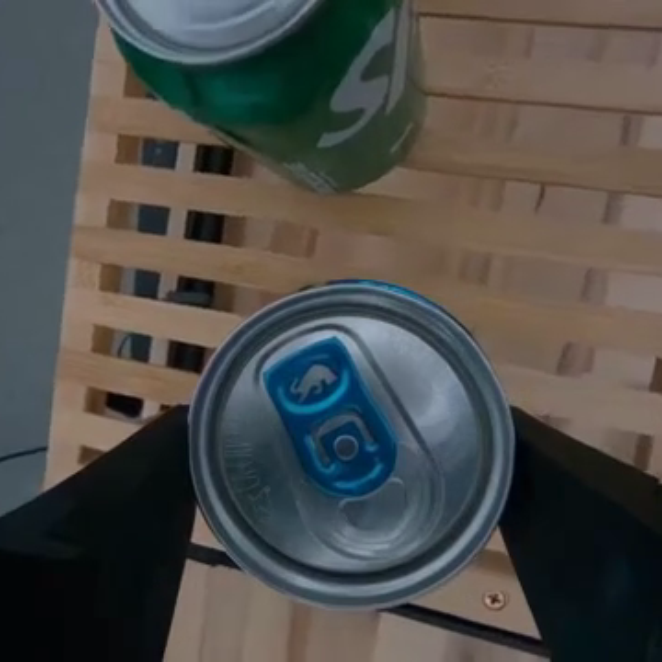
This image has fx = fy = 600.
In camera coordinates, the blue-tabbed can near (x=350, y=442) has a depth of 96 mm.
